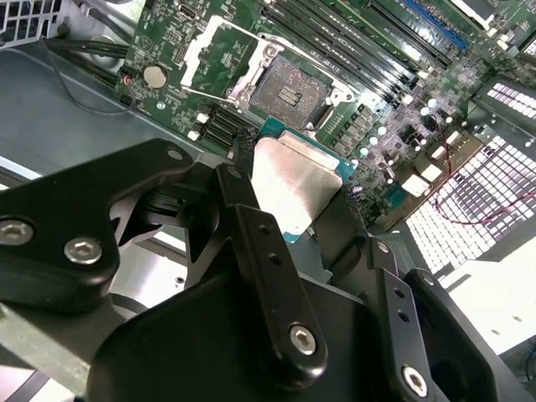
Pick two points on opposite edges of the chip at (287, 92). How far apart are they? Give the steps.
Real span ≈ 5.7 cm
Opposite edges: (263, 78), (316, 109)
Span in pixels = √((316 - 263)² + (109 - 78)²) = 61 px
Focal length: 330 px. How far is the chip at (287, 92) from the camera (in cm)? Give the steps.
Distance = focal length × real span / span in pixels = 330 × 5.7 / 61 = 30.8 cm
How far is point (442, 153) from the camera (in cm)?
31.7
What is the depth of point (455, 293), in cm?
25.2
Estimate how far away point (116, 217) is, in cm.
8.4
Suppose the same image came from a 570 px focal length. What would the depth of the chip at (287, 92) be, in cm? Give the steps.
Distance = focal length × real span / span in pixels = 570 × 5.7 / 61 = 53.3 cm
